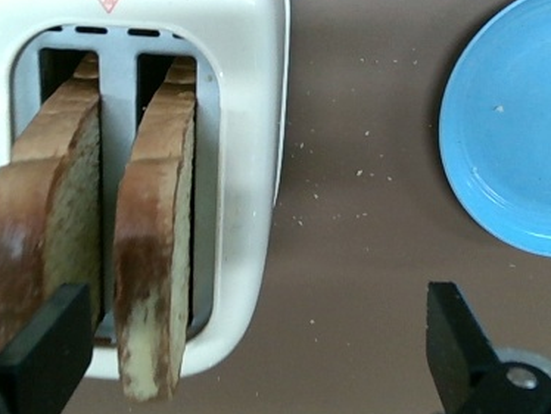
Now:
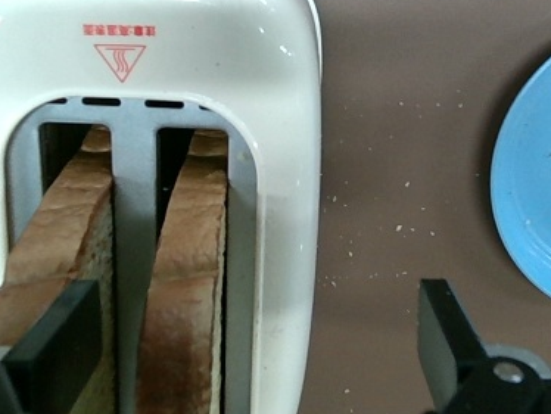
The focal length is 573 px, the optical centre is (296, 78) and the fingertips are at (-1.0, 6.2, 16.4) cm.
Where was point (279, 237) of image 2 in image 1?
[238, 147]
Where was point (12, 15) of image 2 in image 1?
out of view
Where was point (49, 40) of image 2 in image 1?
out of view
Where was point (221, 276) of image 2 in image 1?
[189, 177]
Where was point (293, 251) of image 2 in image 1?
[251, 159]
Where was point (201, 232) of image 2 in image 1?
[170, 129]
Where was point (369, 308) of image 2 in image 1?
[332, 246]
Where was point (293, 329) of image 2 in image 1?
[251, 228]
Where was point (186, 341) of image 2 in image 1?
[154, 200]
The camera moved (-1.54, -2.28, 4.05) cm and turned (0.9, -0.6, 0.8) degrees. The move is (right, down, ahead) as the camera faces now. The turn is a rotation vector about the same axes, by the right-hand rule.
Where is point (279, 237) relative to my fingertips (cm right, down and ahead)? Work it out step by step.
Same point in image 1: (238, 147)
Lens distortion: small
Without the rotation = (238, 147) rotated by (-0.9, 0.6, -0.8) degrees = (245, 157)
Parallax in y = 157 - 237 = -80 px
Pixels from centre = 157 - 78 = 79 px
Depth = (focal length · move down - pixels from centre · move ahead) / parallax = (573 · (-2.28) - 79 · 4.05) / (-80) = (-1306.44 - 319.95) / (-80) = -1626.39 / (-80) = 20.3 cm
Right of the camera = (x - centre x) · depth / focal length = (279 - 296) · 20.3 / 573 = -0.6 cm
Down from the camera = (y - centre y) · depth / focal length = (237 - 78) · 20.3 / 573 = 5.6 cm
From the fingertips = (right, down, depth) - fingertips = (-0.6, 5.6, 20.3) - (-1.0, 6.2, 16.4) = (0.4, -0.6, 3.9) cm
Would closing now pinch that exact spot? no
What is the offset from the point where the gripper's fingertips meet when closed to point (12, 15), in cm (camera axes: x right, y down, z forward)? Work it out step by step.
Same point in image 1: out of view, so can't triangulate
Depth ≈ 18.6 cm
Right of the camera = (x - centre x) · depth / focal length = (12 - 296) · 18.6 / 573 = -9.2 cm
Down from the camera = (y - centre y) · depth / focal length = (15 - 78) · 18.6 / 573 = -2.0 cm
From the fingertips = (right, down, depth) - fingertips = (-9.2, -2.0, 18.6) - (-1.0, 6.2, 16.4) = (-8.2, -8.2, 2.2) cm
Would closing now pinch that exact spot? no
